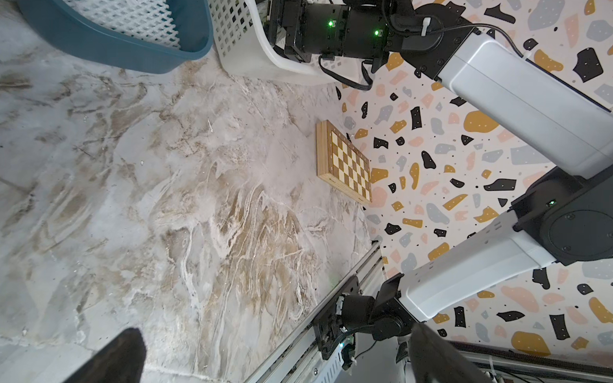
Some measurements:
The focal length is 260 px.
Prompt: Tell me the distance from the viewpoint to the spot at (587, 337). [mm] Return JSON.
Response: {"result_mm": 641}

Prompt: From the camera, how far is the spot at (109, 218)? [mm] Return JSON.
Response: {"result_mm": 223}

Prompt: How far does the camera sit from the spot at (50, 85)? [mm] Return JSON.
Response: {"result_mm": 200}

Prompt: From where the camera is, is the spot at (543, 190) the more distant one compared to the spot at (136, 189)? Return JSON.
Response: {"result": true}

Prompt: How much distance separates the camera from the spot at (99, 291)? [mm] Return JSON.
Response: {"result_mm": 208}

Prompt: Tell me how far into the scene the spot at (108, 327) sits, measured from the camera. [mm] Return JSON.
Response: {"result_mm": 209}

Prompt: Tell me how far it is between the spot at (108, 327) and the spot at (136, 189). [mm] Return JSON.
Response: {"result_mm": 117}

